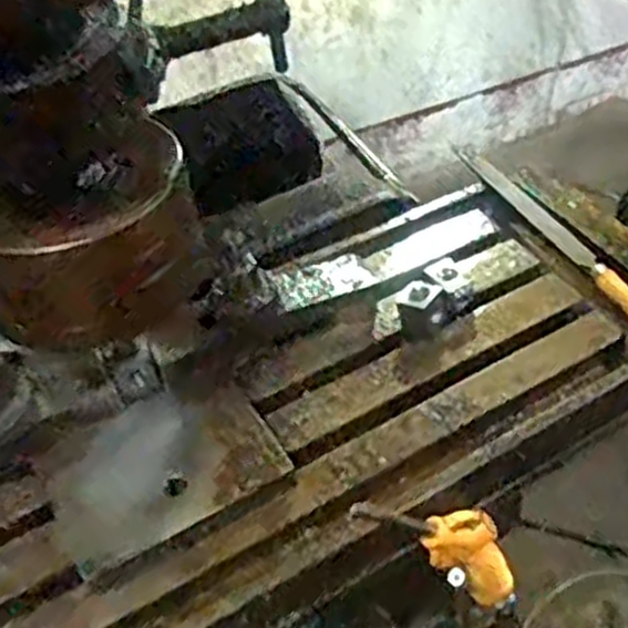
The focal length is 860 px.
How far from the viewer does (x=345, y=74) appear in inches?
76.91

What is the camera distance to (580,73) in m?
2.183

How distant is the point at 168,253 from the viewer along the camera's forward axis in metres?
0.584

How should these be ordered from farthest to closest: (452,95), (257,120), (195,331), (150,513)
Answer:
(452,95) > (257,120) > (195,331) > (150,513)

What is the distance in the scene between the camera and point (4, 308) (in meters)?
0.550

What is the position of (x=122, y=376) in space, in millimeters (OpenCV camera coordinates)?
(-121, 39, 574)

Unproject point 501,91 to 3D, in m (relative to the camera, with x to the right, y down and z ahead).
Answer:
(0.501, -0.598, 2.248)

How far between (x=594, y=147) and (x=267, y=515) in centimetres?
211.0

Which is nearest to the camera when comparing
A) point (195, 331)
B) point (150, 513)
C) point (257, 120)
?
point (150, 513)

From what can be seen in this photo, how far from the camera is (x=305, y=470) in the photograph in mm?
552

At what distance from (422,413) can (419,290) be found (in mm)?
92

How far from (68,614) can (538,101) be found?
2.086 metres

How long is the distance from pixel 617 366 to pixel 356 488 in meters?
0.206

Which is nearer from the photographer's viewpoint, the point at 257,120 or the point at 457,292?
the point at 457,292

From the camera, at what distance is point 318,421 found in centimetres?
57.9

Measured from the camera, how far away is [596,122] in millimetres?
2361

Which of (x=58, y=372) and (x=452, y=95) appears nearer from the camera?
(x=58, y=372)

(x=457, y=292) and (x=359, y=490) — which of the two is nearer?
(x=359, y=490)

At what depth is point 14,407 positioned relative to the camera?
1.799 feet

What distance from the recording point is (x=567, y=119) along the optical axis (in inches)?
93.55

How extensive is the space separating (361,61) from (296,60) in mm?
169

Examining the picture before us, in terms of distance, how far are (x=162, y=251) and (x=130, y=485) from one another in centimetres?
14.8

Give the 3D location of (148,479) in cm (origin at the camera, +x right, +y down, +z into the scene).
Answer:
(-9.8, 9.8, 54.4)
